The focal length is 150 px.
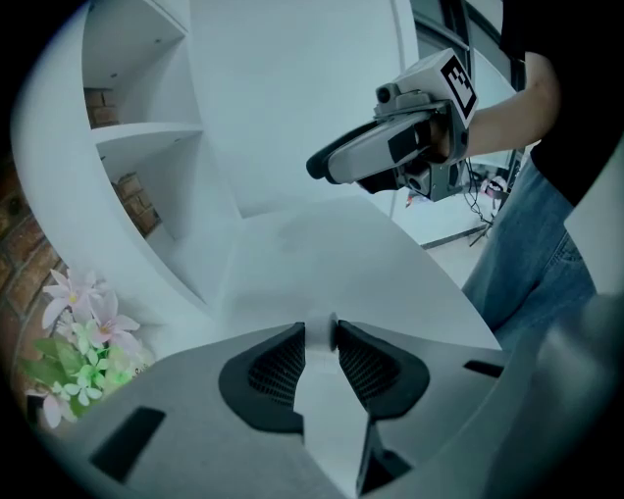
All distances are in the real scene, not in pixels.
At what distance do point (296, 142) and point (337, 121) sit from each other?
0.189 metres

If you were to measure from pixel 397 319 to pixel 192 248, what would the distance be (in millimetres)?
433

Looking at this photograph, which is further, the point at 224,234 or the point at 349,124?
the point at 349,124

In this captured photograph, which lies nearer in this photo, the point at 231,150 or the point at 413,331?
the point at 413,331

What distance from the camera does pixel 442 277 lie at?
0.180 m

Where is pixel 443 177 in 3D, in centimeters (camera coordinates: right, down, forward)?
(14.3, -7.9, 11.9)

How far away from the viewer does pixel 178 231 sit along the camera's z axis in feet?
1.115

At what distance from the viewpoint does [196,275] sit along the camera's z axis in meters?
0.235

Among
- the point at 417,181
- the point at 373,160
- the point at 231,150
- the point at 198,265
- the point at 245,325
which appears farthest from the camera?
the point at 231,150

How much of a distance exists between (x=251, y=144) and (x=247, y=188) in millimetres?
187

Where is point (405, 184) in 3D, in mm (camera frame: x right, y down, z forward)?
(120, -84, 163)

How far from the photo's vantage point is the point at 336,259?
0.240 meters

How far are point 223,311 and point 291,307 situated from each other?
10.3 centimetres

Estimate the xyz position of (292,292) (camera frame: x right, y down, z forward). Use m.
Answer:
(-0.027, 0.061, 0.202)

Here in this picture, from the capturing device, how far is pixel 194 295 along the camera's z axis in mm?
161

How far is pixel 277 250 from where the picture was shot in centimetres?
27.5

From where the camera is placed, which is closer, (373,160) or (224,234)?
(373,160)

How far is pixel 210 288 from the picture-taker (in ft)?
0.698

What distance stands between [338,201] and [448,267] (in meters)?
1.466

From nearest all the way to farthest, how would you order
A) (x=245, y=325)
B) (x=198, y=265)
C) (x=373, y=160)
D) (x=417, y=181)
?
(x=373, y=160), (x=417, y=181), (x=245, y=325), (x=198, y=265)

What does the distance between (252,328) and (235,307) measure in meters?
0.046

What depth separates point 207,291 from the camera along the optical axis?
8.10 inches

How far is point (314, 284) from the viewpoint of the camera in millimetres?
208
